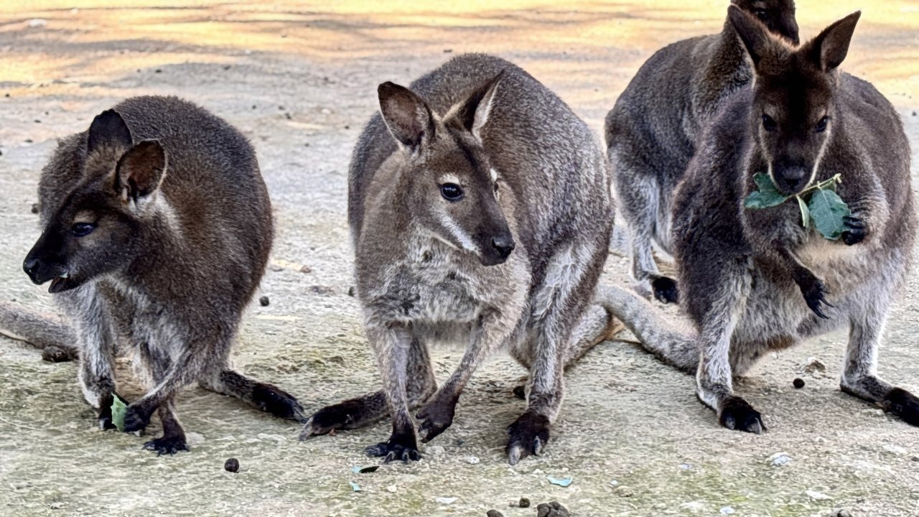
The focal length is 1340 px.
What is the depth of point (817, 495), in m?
3.768
